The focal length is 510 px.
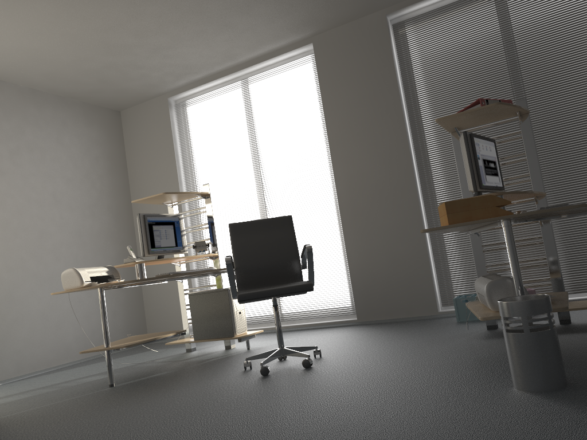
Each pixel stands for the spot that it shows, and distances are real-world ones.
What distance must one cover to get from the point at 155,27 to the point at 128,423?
11.5 feet

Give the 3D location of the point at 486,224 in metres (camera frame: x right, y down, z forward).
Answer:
(1.01, 0.02, 2.65)

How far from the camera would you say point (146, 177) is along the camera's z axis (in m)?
6.36

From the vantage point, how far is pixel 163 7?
14.1 feet

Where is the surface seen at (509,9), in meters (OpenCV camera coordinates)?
(1.90, -1.85, 4.46)

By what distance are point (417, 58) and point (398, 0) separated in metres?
0.57

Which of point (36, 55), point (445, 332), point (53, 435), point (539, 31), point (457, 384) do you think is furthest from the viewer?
point (36, 55)

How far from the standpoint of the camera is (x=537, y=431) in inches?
64.5

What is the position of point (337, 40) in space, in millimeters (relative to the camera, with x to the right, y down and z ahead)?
(450, -1816, 5155)

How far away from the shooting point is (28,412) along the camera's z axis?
3177 mm

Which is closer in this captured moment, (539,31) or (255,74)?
(539,31)

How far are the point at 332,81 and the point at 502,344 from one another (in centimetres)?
314

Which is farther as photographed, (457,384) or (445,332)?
(445,332)

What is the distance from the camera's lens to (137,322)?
245 inches

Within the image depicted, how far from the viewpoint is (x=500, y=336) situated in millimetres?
3322

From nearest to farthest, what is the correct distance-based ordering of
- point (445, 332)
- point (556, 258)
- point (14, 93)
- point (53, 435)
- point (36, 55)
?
1. point (53, 435)
2. point (556, 258)
3. point (445, 332)
4. point (36, 55)
5. point (14, 93)

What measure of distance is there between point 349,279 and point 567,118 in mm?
2418

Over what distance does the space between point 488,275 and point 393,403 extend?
3.54 ft

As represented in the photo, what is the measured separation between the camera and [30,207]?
5.24 m

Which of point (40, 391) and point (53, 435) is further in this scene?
point (40, 391)

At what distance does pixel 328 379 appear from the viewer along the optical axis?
284 centimetres

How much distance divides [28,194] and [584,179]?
5233 mm

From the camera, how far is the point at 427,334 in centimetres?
385
